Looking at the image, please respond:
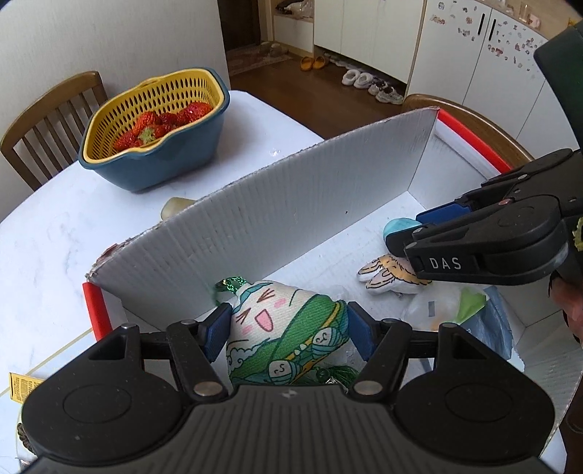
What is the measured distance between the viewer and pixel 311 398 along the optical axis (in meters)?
0.06

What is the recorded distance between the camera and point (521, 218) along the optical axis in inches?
3.10

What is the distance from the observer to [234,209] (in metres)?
0.15

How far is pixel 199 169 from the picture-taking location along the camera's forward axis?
0.30 m

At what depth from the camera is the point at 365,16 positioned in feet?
4.52

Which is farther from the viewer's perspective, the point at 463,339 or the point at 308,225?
the point at 308,225

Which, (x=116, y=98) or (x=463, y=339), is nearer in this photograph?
(x=463, y=339)

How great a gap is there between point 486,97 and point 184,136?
5.558ft

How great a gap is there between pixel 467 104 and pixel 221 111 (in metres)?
1.70

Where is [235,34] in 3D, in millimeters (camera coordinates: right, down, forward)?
(-544, -2134, 2162)

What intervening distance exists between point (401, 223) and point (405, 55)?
1.85m

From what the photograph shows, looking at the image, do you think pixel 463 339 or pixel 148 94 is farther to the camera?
pixel 148 94

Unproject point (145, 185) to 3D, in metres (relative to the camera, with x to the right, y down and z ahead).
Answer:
(-0.159, -0.064, 0.269)

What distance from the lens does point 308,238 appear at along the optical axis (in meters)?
0.22

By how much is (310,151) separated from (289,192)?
3.0 centimetres

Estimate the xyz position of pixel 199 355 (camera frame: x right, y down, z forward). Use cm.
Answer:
(-2.7, 3.5, 7.6)

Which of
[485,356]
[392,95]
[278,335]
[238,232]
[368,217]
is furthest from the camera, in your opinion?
[392,95]

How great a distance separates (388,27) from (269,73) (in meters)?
1.09

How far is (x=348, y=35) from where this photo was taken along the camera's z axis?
1.62 m

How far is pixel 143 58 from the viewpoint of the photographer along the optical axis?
74.5 centimetres

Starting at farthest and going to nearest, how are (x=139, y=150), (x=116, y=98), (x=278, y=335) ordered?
(x=116, y=98) > (x=139, y=150) > (x=278, y=335)

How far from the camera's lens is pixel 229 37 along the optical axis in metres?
2.14

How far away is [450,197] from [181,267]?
0.23 metres
